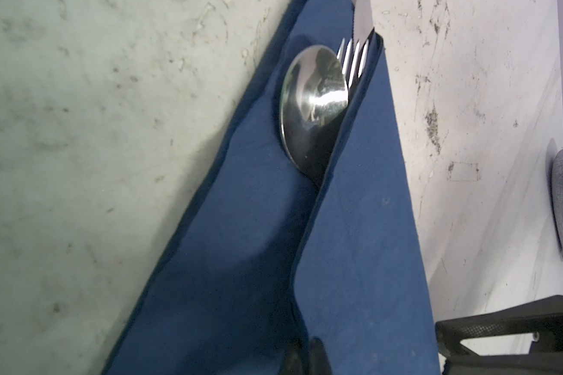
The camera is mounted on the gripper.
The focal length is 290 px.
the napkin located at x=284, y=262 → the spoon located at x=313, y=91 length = 6.2 centimeters
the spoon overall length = 4.5 centimeters
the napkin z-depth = 11.0 centimeters
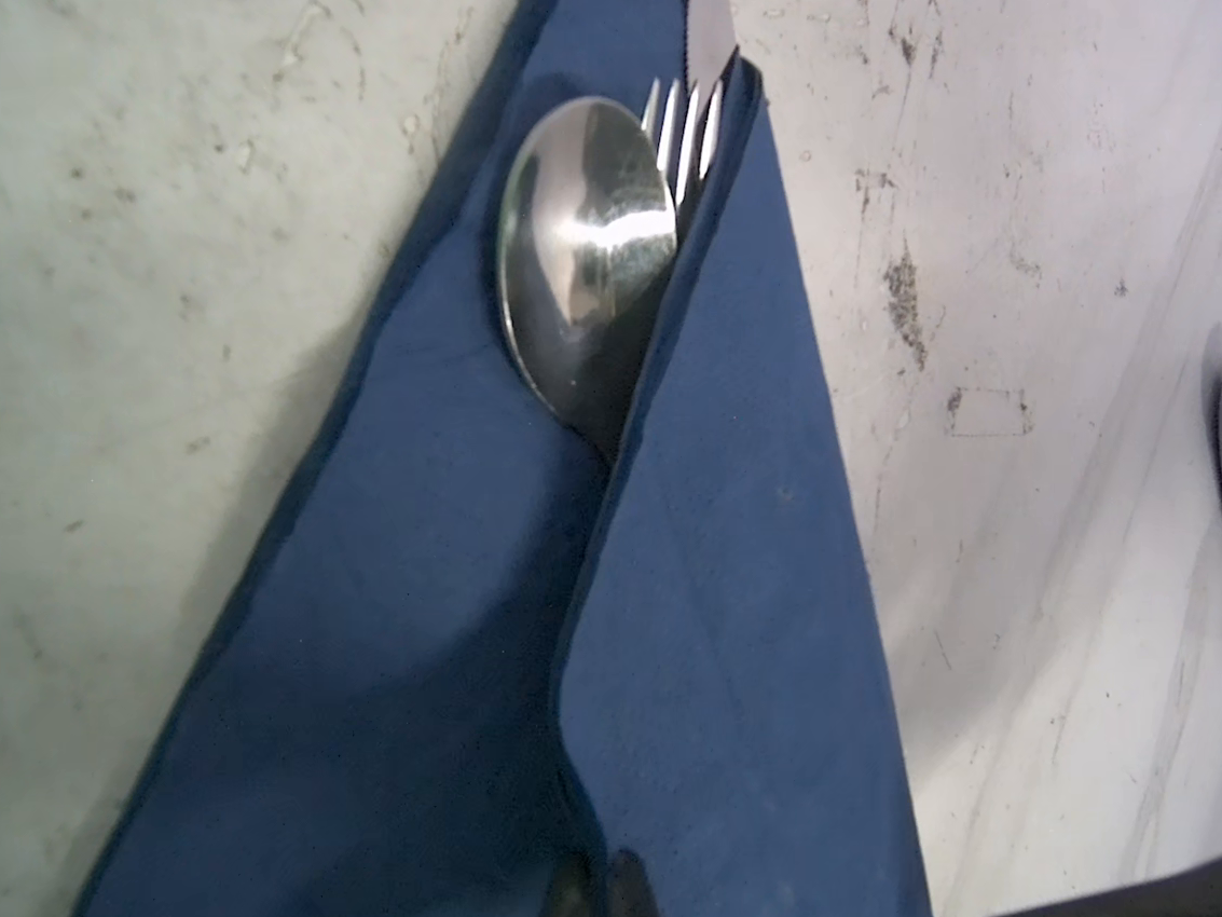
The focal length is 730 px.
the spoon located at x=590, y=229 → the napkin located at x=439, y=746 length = 7.5 centimeters
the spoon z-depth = 11.2 centimeters
